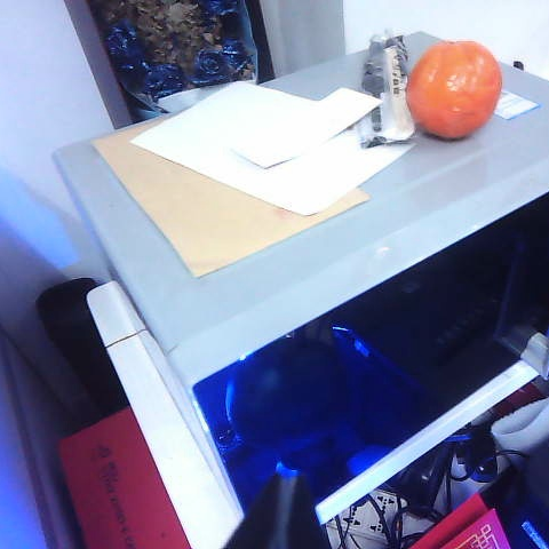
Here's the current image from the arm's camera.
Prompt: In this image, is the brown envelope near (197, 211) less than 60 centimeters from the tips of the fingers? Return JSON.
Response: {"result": true}

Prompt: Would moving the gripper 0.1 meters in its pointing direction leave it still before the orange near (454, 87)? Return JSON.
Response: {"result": true}

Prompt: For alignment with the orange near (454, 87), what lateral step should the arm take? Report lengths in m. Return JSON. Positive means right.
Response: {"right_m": 0.096}

